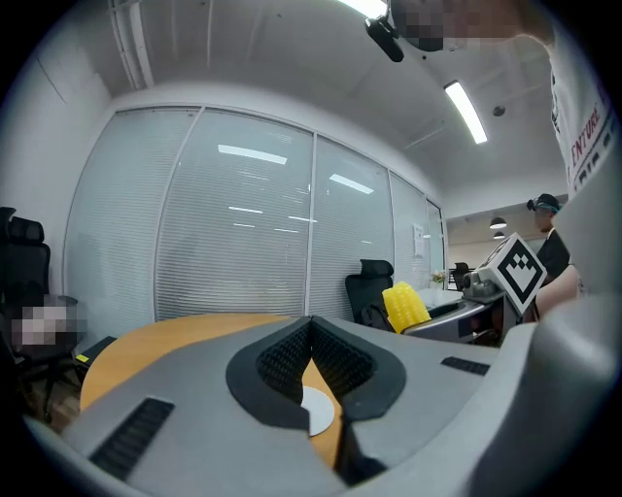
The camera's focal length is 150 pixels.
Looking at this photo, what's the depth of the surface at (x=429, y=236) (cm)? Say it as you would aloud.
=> Two hundred three centimetres
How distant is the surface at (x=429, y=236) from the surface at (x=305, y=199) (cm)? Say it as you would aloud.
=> Two hundred nineteen centimetres
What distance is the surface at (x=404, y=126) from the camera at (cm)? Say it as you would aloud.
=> One hundred ninety-three centimetres
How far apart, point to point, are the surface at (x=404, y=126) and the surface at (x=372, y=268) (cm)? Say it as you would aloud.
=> Two hundred seventy-four centimetres
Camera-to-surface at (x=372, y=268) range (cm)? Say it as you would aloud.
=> One hundred fourteen centimetres
